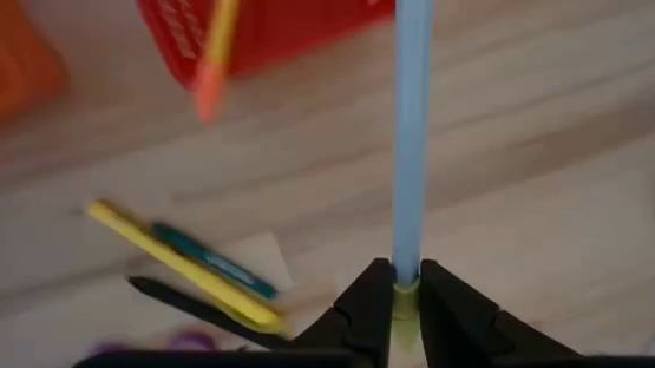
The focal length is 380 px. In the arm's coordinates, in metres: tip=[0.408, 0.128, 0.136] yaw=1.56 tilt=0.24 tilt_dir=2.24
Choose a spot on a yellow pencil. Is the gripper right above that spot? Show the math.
Yellow pencil: at (229, 296)
Going straight down, the gripper lands at: (349, 202)
Error right in the picture: about -0.077 m
Error up in the picture: about -0.057 m
Picture right, in the arm's axes = (cos(yaw), sin(yaw)) = (cos(1.56), sin(1.56)) = (0.011, 1.000)
Picture up, in the arm's axes = (-sin(yaw), cos(yaw)) = (-1.000, 0.011)
Move = error right * picture right + error up * picture up = -0.077 * (0.011, 1.000) + (-0.057) * (-1.000, 0.011) = (0.056, -0.078) m
New position = tip + move = (0.408, 0.128) + (0.056, -0.078) = (0.464, 0.050) m
Length of the move = sqrt(0.056^2 + (-0.078)^2) = 0.096 m
Lined up (within 0.02 m)? 0.096 >= 0.02, so no
